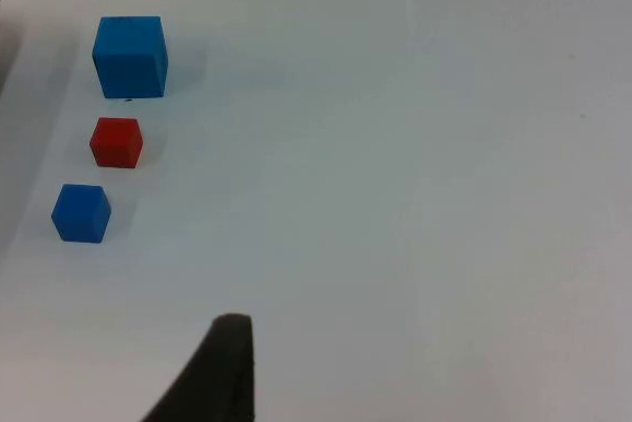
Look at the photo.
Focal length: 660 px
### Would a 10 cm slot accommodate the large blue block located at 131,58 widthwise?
Yes

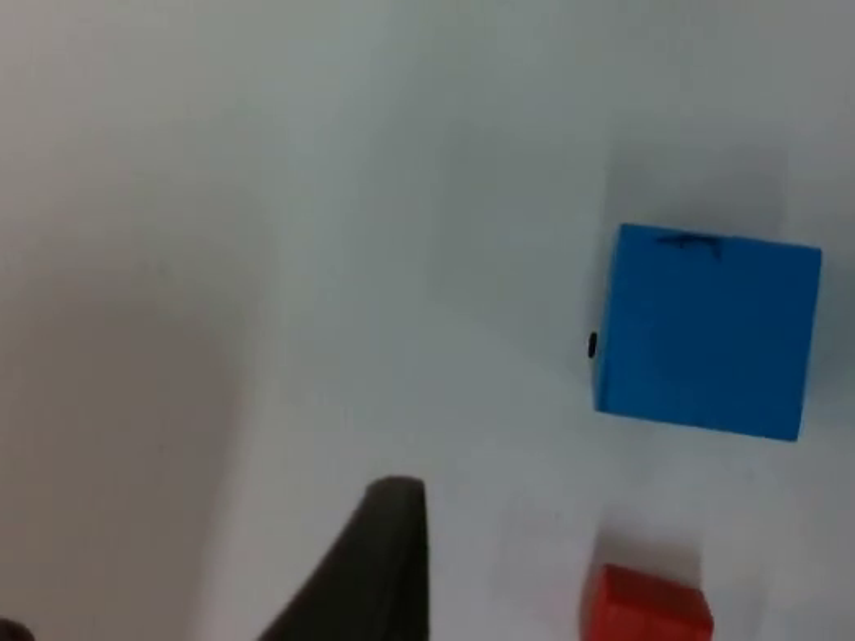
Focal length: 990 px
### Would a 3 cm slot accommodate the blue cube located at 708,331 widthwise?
No

